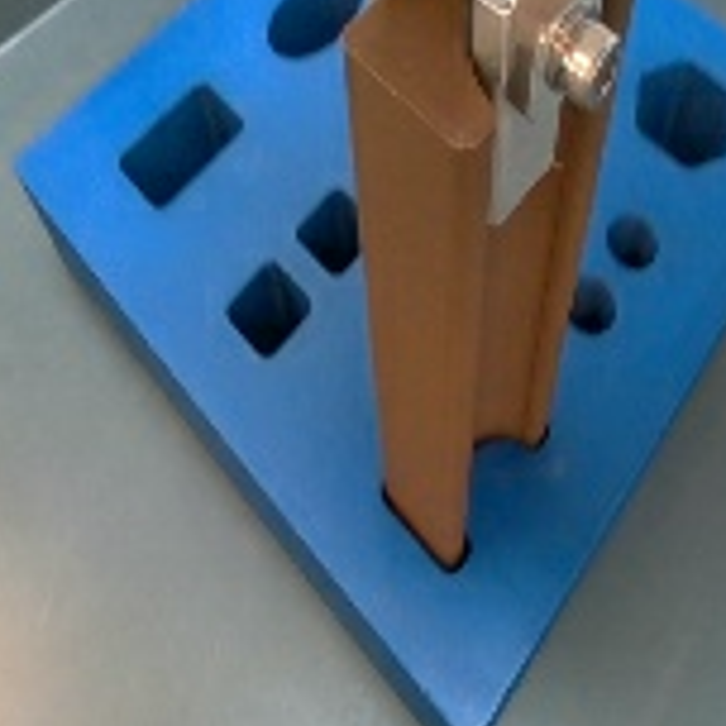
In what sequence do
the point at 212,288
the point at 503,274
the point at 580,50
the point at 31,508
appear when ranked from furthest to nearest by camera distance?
the point at 31,508 → the point at 212,288 → the point at 503,274 → the point at 580,50

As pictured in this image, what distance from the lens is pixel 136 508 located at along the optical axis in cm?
28.8

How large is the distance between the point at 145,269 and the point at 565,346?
0.477 feet

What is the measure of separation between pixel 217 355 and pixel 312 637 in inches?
3.18

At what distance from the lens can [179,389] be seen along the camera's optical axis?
0.839 ft

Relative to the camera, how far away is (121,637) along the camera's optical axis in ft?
0.889

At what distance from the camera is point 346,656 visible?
0.862 feet

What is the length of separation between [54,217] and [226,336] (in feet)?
0.250

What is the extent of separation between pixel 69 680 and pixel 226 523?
0.064m

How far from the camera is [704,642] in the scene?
10.02 inches

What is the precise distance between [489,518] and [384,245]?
102mm

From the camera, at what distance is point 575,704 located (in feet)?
0.824

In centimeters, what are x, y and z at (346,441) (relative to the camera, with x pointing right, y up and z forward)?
(-0.5, -1.8, 23.7)

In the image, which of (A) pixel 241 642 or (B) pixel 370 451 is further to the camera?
(A) pixel 241 642

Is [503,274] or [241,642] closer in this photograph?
[503,274]

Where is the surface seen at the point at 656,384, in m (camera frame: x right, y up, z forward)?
(0.095, -0.005, 0.236)

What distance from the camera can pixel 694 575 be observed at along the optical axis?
10.33 inches

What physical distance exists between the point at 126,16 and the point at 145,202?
0.488 ft

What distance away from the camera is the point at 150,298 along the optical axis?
0.260m

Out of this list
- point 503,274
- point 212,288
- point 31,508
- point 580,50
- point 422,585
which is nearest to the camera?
point 580,50

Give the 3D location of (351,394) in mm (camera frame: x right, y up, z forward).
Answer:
(-3, -7, 243)

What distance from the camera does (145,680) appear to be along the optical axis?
0.265 m

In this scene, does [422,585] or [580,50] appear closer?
[580,50]
